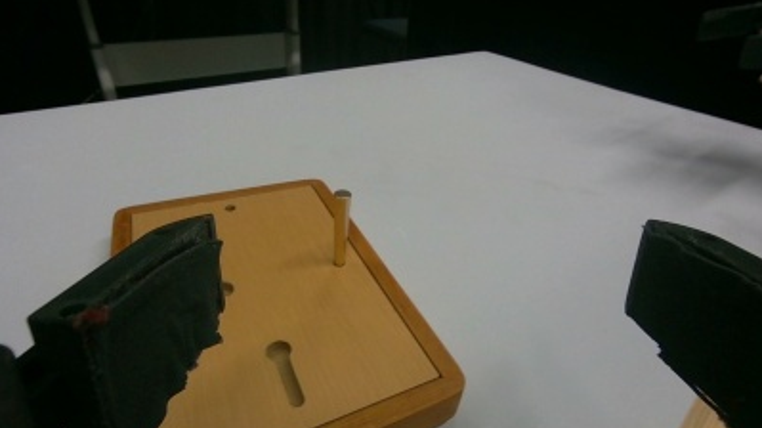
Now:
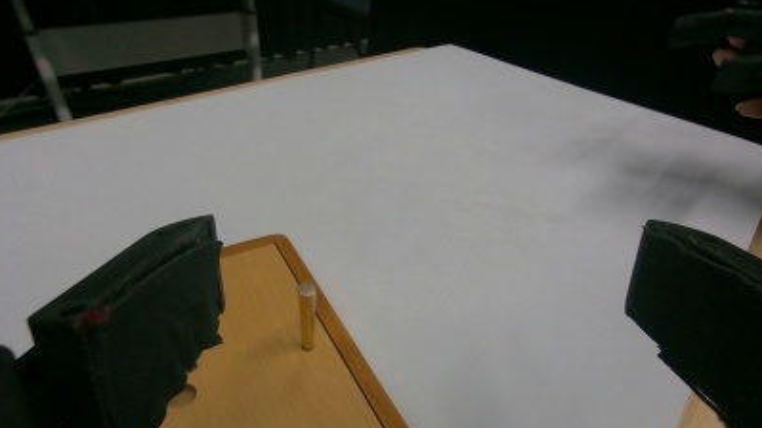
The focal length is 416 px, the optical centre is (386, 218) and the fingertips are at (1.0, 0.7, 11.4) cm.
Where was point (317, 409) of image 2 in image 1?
[347, 312]
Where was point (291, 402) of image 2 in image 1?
[321, 303]
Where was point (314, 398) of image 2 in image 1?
[343, 303]
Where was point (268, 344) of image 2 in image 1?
[302, 259]
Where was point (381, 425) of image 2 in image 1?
[410, 331]
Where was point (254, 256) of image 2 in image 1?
[292, 194]
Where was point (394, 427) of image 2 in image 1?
[423, 335]
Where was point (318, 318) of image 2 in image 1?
[350, 242]
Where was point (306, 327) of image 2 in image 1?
[339, 247]
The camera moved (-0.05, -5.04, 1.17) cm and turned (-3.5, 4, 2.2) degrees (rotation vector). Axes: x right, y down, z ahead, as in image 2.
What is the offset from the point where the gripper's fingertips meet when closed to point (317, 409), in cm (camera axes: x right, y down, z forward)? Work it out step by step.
Match in image 1: (347, 312)
Lens distortion: small
With the camera's turn undone = (347, 312) rotated by (3.5, -4, -2.2) degrees = (321, 288)
Parallax in y = 288 - 409 = -121 px
Pixels from centre = 288 - 218 = 70 px
Depth = (focal length × move down - pixels from centre × move ahead) / parallax = (416 × (-5.04) - 70 × 1.17) / (-121) = (-2096.64 - 81.9) / (-121) = -2178.54 / (-121) = 18.0 cm
Right of the camera = (x - centre x) × depth / focal length = (317 - 386) × 18.0 / 416 = -3.0 cm
Down from the camera = (y - centre y) × depth / focal length = (409 - 218) × 18.0 / 416 = 8.3 cm
Offset = (right, down, depth) - fingertips = (-3.0, 8.3, 18.0) - (1.0, 0.7, 11.4) = (-4.0, 7.6, 6.6) cm
Is that point where the fingertips would close? no
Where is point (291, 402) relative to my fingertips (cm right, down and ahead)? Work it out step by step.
Match in image 1: (321, 303)
Lens distortion: small
With the camera's turn undone = (321, 303) rotated by (3.5, -4, -2.2) degrees = (295, 281)
Parallax in y = 281 - 402 = -121 px
Pixels from centre = 281 - 218 = 63 px
Depth = (focal length × move down - pixels from centre × move ahead) / parallax = (416 × (-5.04) - 63 × 1.17) / (-121) = (-2096.64 - 73.71) / (-121) = -2170.35 / (-121) = 17.9 cm
Right of the camera = (x - centre x) × depth / focal length = (291 - 386) × 17.9 / 416 = -4.1 cm
Down from the camera = (y - centre y) × depth / focal length = (402 - 218) × 17.9 / 416 = 7.9 cm
Offset = (right, down, depth) - fingertips = (-4.1, 7.9, 17.9) - (1.0, 0.7, 11.4) = (-5.1, 7.2, 6.5) cm
Is that point where the fingertips would close? no
